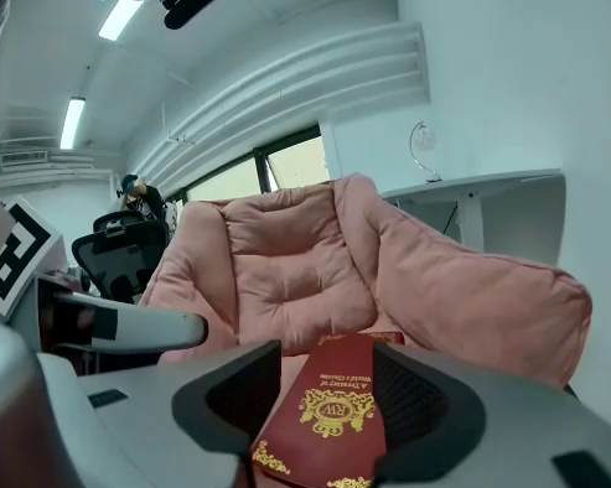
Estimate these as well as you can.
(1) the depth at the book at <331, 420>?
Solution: 6.9in
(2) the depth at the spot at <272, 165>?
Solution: 89.0in
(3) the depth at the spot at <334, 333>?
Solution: 16.4in
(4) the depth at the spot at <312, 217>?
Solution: 22.6in
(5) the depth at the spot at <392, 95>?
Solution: 52.7in
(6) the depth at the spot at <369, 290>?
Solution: 17.9in
